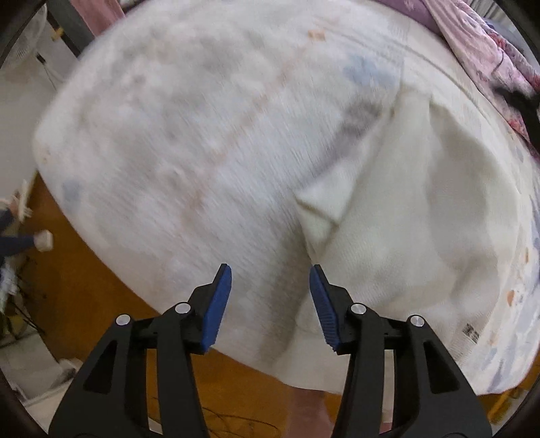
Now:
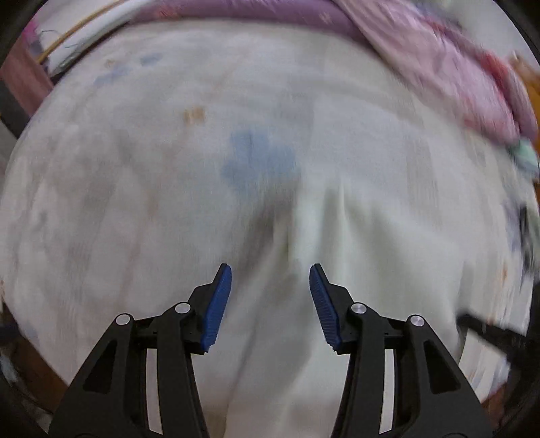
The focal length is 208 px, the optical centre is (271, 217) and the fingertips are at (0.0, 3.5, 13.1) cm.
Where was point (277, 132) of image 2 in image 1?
[380, 64]
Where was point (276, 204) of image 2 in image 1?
[383, 100]
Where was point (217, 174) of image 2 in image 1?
[341, 70]
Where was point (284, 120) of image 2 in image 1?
[384, 59]
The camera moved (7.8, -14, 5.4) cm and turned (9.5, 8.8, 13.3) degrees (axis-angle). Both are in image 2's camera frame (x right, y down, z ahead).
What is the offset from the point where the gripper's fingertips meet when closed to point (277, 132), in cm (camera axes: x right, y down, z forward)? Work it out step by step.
In image 1: (380, 64)
Lens distortion: too large to triangulate
Depth by eye: about 26.1 cm
Right of the camera: about 0.7 cm
Down from the camera: about -11.3 cm
Offset = (right, down, depth) - fingertips = (0.7, -11.3, 26.1) - (0.0, 3.5, 13.1) = (0.7, -14.8, 13.0) cm
Between the fingers? no
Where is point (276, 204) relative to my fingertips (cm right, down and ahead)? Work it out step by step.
In image 1: (383, 100)
Lens distortion: too large to triangulate
Depth by eye: about 22.4 cm
Right of the camera = (x - centre x) * depth / focal length = (276 - 271) * 22.4 / 208 = 0.5 cm
Down from the camera = (y - centre y) * depth / focal length = (204 - 217) * 22.4 / 208 = -1.4 cm
Offset = (right, down, depth) - fingertips = (0.5, -1.4, 22.4) - (0.0, 3.5, 13.1) = (0.5, -4.9, 9.3) cm
Between the fingers? no
